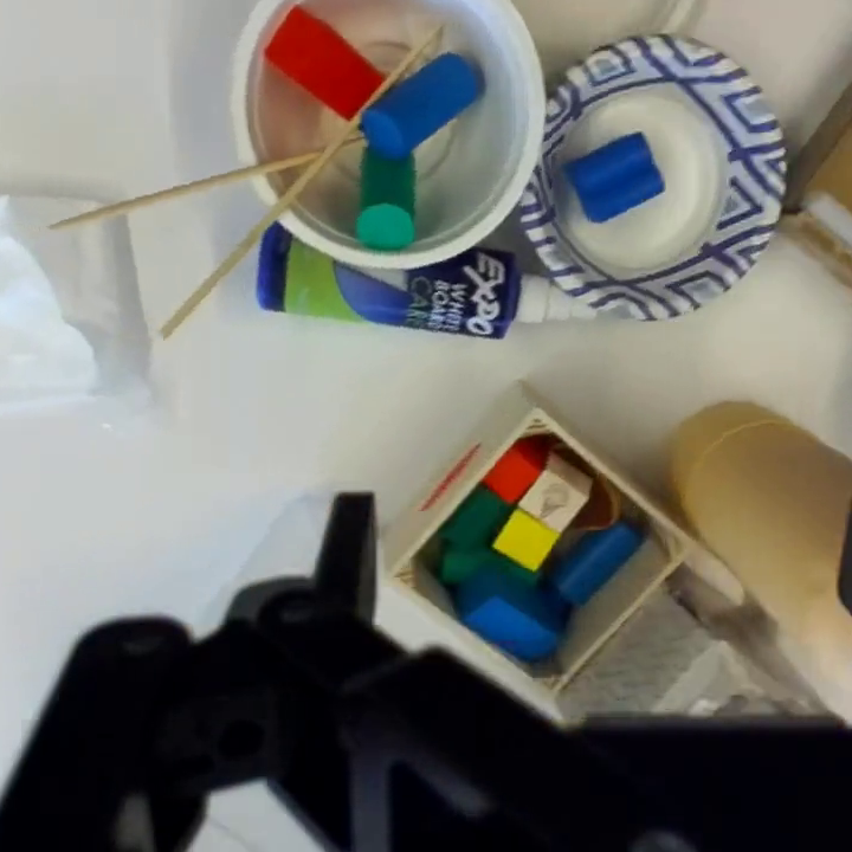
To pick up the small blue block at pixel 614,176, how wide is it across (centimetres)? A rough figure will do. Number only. 5
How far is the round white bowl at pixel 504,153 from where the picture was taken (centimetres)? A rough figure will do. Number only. 47
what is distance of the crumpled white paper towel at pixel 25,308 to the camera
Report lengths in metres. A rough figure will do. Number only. 0.49
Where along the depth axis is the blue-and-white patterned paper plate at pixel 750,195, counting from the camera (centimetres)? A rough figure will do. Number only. 50
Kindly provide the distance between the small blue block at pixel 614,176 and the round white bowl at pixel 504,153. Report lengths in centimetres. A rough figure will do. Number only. 7
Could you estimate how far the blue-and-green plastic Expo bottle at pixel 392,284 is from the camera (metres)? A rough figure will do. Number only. 0.48
